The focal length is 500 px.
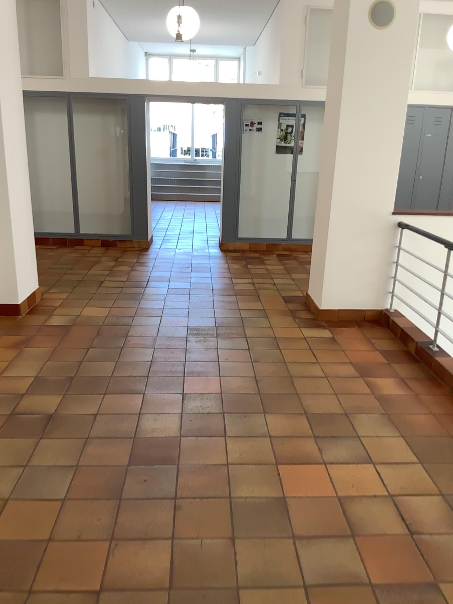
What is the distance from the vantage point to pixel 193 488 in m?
2.39

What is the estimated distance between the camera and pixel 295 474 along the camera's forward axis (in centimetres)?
252

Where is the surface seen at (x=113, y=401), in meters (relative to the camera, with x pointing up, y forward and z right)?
(-0.67, 3.16, -0.71)

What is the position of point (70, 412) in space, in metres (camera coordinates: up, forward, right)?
(-0.70, 3.00, -0.93)

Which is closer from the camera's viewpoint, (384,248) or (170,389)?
(170,389)

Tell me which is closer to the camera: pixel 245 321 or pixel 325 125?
pixel 325 125

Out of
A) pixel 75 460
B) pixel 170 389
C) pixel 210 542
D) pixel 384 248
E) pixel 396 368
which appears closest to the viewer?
pixel 210 542

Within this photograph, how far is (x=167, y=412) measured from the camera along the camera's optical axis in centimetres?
306

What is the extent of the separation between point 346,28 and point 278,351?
2647 mm

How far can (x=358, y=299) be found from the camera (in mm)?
4727

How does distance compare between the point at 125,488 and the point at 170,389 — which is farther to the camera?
the point at 170,389

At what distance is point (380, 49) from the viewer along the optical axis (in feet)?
13.4

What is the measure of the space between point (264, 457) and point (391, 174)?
2.86m

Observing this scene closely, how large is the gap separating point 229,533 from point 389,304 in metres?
3.17

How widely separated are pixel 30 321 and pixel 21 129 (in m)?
1.69

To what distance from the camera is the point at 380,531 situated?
7.11 feet

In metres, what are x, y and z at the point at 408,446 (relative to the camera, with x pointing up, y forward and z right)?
(-0.83, 2.78, 1.01)

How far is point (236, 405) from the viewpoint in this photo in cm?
317

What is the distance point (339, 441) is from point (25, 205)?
132 inches

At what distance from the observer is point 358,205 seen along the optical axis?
4445 mm

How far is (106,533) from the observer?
6.90 ft

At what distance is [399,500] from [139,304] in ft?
10.5

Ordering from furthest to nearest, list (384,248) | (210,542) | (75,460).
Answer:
(384,248) → (75,460) → (210,542)
